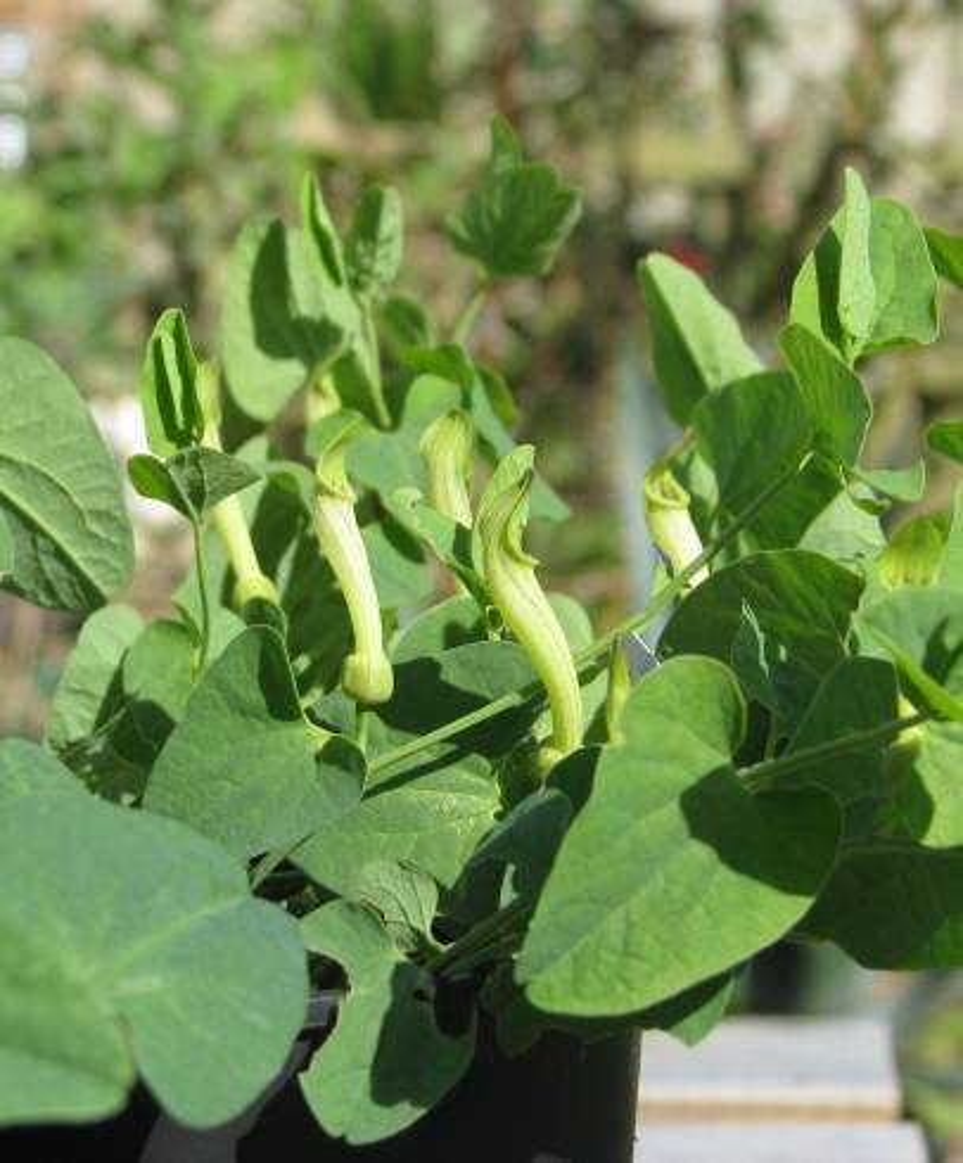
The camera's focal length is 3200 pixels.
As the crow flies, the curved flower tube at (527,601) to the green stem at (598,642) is 2 cm.
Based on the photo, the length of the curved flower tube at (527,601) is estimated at 4 cm.
